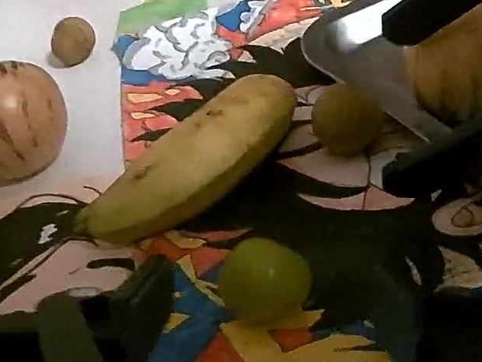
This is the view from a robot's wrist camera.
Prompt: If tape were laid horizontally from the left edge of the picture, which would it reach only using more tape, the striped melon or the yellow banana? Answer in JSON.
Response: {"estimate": "the yellow banana"}

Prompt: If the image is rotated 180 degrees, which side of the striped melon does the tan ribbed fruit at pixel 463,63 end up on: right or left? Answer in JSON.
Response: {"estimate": "left"}

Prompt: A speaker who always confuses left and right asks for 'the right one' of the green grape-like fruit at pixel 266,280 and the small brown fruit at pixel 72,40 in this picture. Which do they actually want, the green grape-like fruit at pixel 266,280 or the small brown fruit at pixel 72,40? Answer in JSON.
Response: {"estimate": "the small brown fruit"}

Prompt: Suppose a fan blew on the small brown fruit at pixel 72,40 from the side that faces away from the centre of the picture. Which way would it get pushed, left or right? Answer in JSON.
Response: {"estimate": "right"}

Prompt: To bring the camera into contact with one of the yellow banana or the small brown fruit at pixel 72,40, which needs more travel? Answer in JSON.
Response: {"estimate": "the small brown fruit"}

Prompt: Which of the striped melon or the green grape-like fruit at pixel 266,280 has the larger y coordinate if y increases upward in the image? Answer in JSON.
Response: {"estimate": "the striped melon"}

